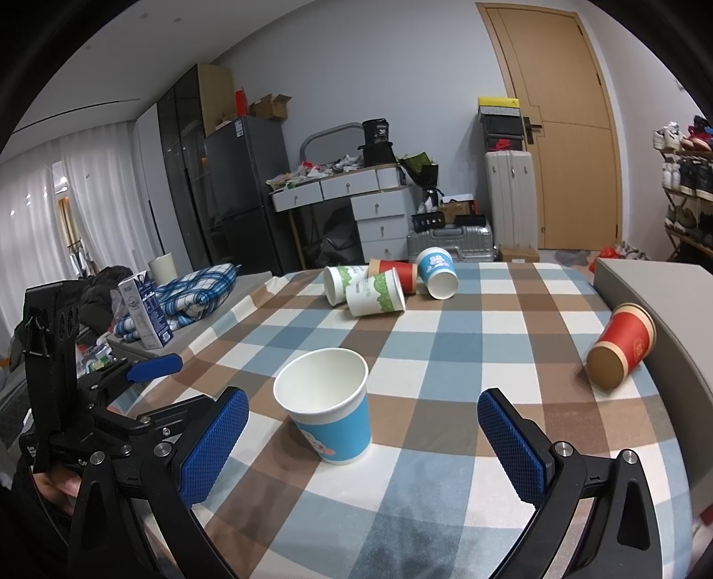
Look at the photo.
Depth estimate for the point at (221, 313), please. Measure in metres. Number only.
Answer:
0.487
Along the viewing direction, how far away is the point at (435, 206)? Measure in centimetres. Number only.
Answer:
147.6
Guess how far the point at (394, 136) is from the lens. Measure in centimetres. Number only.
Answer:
175.9
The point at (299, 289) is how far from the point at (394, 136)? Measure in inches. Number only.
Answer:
68.1
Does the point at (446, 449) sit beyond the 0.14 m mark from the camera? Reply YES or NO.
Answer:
YES
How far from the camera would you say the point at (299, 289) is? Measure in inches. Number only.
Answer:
24.3
